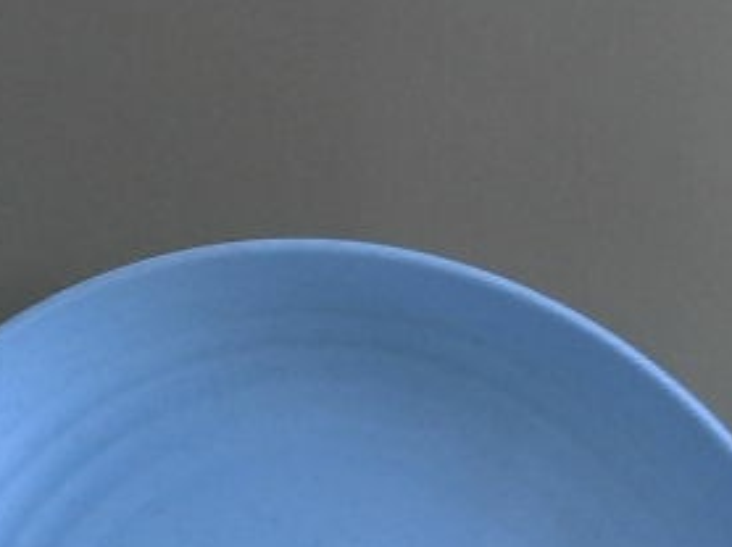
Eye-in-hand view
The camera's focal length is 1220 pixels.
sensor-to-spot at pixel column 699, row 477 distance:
24 centimeters.
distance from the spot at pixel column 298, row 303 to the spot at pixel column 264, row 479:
4 centimeters.
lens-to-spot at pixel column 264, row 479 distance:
27 centimeters.
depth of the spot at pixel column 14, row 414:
26 centimeters.
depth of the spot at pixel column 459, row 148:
27 centimeters.
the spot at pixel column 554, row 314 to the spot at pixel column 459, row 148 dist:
5 centimeters.
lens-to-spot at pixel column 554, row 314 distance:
24 centimeters.
